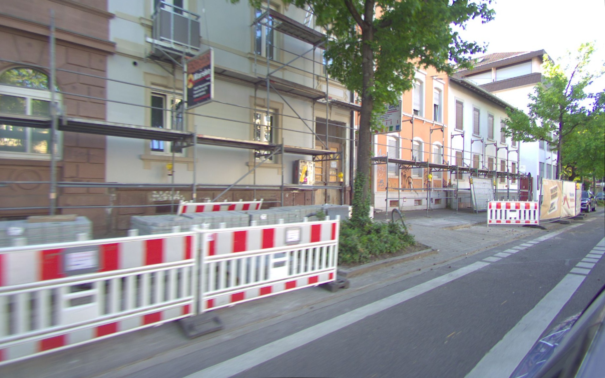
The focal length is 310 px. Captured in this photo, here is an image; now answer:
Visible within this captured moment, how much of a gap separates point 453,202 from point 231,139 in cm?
1563

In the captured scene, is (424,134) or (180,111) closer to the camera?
(180,111)

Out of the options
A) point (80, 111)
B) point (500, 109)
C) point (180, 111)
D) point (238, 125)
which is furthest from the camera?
point (500, 109)

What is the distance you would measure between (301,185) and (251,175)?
1.91 meters

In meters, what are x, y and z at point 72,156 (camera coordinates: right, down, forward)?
(-5.26, -0.65, 7.26)

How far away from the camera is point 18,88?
6.85 m

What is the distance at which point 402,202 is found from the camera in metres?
16.0

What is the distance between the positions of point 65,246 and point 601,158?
1662 inches

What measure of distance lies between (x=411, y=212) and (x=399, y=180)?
1.76 meters

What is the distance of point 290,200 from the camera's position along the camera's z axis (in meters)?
11.4

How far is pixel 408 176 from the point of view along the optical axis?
54.2ft

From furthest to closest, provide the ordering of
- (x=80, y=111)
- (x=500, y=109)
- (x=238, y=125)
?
(x=500, y=109) > (x=238, y=125) > (x=80, y=111)

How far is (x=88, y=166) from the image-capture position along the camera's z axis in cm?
747

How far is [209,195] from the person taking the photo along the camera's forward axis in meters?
9.42

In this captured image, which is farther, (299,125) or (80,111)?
(299,125)

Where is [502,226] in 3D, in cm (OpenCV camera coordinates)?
(794, 155, 1217)

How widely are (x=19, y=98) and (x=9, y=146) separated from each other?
116cm

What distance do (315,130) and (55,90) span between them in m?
8.13

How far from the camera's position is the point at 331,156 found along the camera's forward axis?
10960mm

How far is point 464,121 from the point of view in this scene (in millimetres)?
20913

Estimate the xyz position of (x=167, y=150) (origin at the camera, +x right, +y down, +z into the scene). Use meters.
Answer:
(-3.75, -0.97, 8.95)

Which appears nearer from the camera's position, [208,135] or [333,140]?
[208,135]

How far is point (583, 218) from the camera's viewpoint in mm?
16175
